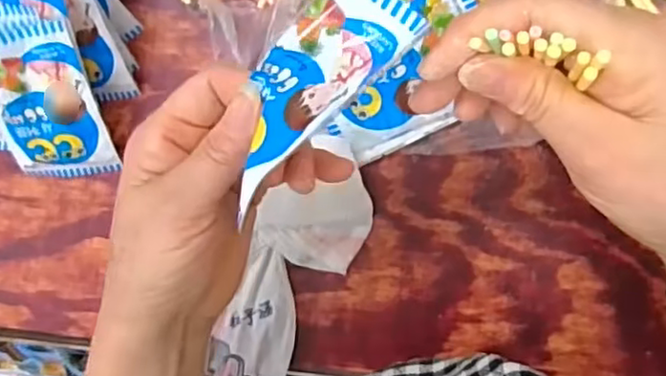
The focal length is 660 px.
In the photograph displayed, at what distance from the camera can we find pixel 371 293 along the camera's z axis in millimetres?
403

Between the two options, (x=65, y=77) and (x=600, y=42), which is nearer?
(x=600, y=42)

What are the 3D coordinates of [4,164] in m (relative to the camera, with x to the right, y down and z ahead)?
(-0.213, -0.016, 0.424)

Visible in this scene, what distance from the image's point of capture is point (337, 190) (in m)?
0.375

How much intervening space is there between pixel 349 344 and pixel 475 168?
0.427 ft

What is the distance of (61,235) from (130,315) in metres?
0.169

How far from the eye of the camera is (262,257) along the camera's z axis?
404 millimetres

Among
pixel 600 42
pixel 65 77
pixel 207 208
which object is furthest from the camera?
pixel 65 77

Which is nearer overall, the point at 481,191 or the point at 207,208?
the point at 207,208

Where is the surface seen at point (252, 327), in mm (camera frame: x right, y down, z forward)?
(-49, 83, 404)

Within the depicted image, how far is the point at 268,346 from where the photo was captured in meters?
0.402

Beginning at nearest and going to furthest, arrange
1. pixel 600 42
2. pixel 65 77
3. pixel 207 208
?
pixel 600 42
pixel 207 208
pixel 65 77

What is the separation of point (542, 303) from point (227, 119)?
0.223 m

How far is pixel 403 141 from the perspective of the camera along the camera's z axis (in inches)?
15.22

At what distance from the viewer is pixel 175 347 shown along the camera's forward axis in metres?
0.304

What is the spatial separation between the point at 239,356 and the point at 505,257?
6.66 inches

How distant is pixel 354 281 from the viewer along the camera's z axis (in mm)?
406

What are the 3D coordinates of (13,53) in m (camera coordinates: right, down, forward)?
(-0.174, -0.074, 0.354)

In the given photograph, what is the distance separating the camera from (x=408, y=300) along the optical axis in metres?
0.401

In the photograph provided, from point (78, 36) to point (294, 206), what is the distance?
15.7 centimetres

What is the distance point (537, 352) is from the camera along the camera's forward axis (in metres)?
0.394

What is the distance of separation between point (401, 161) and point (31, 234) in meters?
0.241
